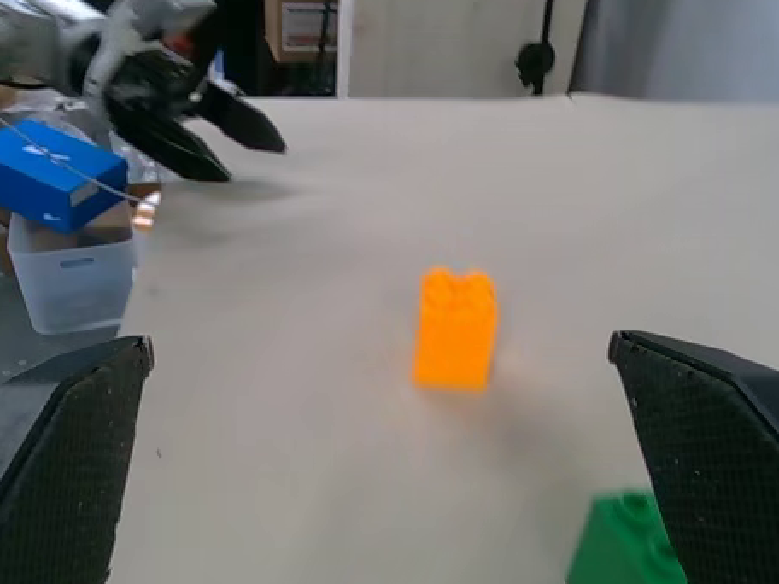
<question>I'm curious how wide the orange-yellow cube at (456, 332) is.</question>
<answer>30 mm.</answer>
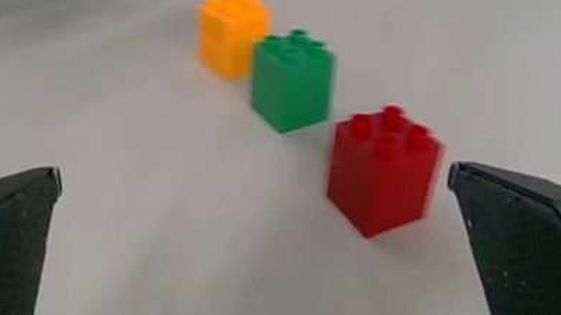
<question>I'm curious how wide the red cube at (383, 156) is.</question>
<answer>39 mm.</answer>
